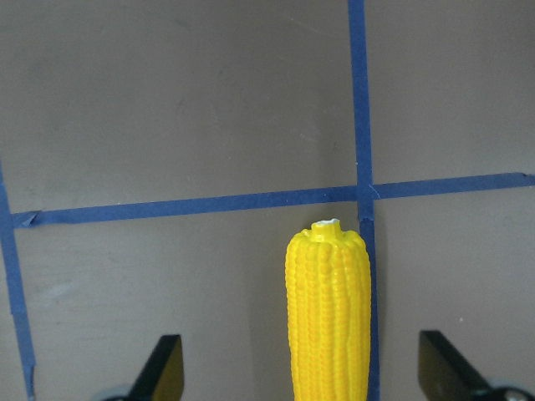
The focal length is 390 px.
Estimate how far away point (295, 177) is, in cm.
25.2
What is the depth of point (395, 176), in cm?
25.3
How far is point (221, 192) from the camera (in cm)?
25.2
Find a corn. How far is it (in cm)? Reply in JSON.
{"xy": [328, 261], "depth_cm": 21.5}
